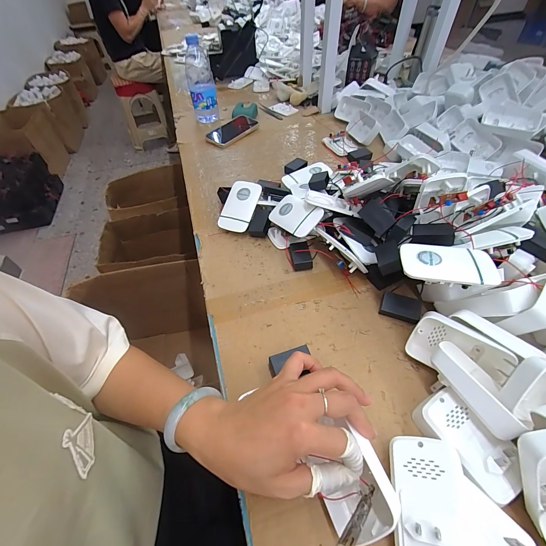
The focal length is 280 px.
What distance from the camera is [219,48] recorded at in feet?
3.435

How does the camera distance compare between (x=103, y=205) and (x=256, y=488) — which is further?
(x=103, y=205)

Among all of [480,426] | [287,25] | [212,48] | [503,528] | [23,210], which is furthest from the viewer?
[23,210]

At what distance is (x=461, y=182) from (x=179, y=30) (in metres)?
2.584

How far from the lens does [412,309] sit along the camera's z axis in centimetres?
36.1

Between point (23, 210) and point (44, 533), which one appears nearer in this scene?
point (44, 533)

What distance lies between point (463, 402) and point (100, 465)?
0.336 metres

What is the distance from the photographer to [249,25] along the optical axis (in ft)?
3.126

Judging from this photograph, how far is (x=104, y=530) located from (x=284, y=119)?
907 millimetres

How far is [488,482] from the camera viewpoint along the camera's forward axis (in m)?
0.244

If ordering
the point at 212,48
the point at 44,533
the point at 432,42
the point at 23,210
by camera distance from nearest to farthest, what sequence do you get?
the point at 44,533, the point at 432,42, the point at 212,48, the point at 23,210

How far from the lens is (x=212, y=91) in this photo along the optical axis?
2.483ft

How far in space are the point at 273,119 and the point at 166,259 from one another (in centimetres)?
57.3

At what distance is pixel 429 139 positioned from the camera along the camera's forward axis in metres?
0.617

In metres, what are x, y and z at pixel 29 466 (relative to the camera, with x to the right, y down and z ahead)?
(-0.152, 0.121, 0.175)

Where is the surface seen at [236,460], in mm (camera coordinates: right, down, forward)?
(-27, 143, 214)

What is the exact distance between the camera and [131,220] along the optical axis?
47.92 inches

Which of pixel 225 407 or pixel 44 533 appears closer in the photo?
pixel 44 533

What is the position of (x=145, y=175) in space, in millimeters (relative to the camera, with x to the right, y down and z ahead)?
(-622, -474, 1371)

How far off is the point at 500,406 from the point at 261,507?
233mm

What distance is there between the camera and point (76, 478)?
7.82 inches

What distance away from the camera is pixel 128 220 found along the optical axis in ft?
3.986

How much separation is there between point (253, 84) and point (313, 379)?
44.31 inches
